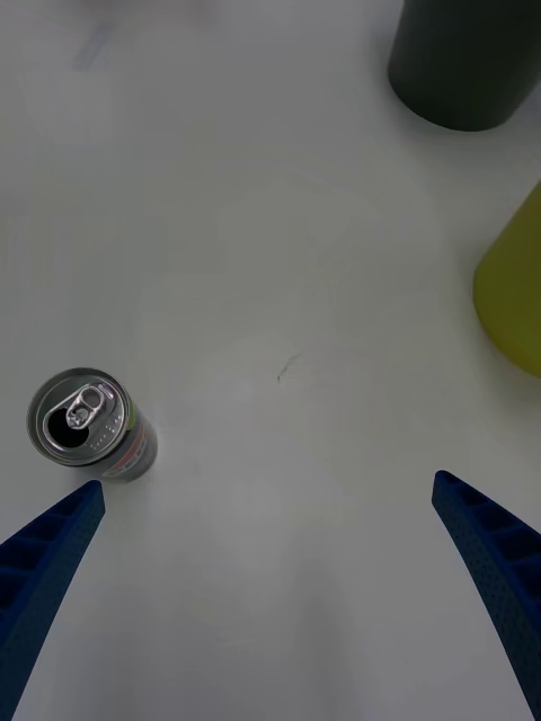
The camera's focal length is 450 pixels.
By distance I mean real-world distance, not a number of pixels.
d(pixel (x=153, y=587), pixel (x=358, y=41)): 587 millimeters
pixel (x=358, y=41) depth (from camera): 500 millimeters
viewer distance to pixel (x=334, y=687): 280 millimeters
depth of pixel (x=286, y=615): 292 millimeters
pixel (x=170, y=623) depth estimate: 283 millimeters
range to pixel (x=153, y=587): 289 millimeters
measured distance pixel (x=78, y=33) to pixel (x=286, y=615): 585 millimeters
